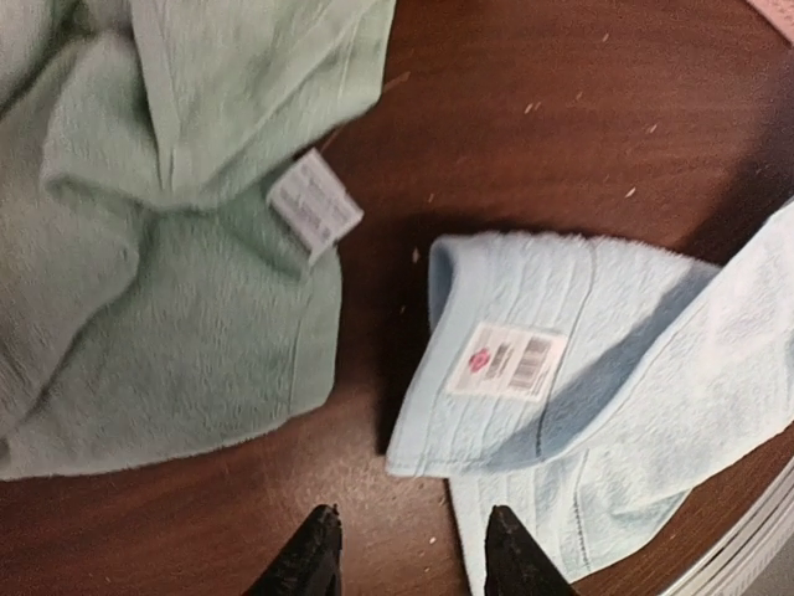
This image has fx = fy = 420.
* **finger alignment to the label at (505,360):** right: 3.5 cm, up: 0.6 cm
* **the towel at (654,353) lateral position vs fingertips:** right: 11.5 cm
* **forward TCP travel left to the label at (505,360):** 7.1 cm
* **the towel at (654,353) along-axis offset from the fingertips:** 8.8 cm
